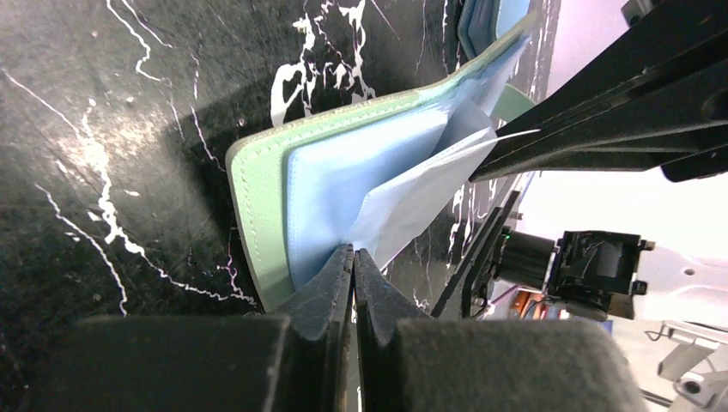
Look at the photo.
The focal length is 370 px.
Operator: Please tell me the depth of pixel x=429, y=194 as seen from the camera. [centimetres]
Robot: around 13.3 cm
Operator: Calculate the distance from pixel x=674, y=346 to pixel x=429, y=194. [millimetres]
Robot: around 908 mm
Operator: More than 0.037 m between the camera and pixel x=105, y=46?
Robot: yes
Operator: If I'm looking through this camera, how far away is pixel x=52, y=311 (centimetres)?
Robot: around 7.1 cm
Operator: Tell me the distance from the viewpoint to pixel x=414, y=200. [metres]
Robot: around 0.133 m
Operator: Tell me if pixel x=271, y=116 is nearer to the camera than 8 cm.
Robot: no
